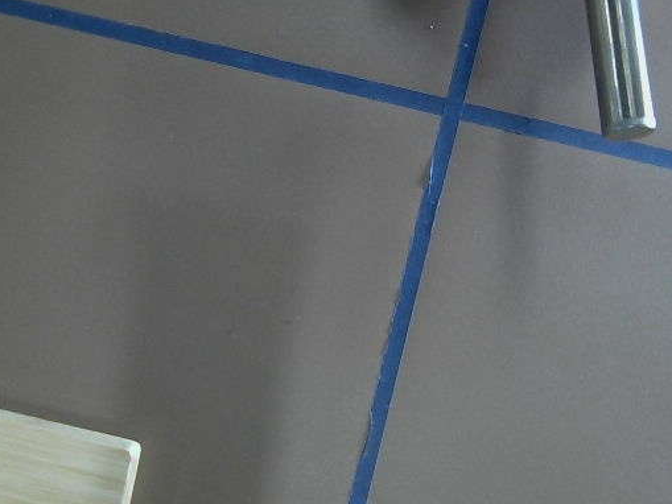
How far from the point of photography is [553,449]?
34.9 centimetres

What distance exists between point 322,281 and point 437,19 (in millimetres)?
163

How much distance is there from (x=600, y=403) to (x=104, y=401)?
0.285m

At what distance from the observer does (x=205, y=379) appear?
354 mm

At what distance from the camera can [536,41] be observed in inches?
13.53

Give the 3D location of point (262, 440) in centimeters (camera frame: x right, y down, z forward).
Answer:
(-4.3, 10.9, 35.4)

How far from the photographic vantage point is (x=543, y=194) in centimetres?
34.6

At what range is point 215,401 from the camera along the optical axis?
35.4 cm

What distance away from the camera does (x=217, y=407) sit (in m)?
0.354

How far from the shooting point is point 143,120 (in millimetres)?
351

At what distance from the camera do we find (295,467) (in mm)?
354

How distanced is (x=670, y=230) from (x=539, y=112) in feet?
0.329

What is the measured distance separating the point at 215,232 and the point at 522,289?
7.02 inches

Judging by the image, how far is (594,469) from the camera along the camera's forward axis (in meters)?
0.349

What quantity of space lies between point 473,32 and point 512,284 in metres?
0.145

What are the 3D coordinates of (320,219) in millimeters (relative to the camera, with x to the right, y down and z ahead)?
(-9, -19, 349)

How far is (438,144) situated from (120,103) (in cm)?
18.3

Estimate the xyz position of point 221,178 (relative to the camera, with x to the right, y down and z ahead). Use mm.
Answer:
(-66, -42, 350)
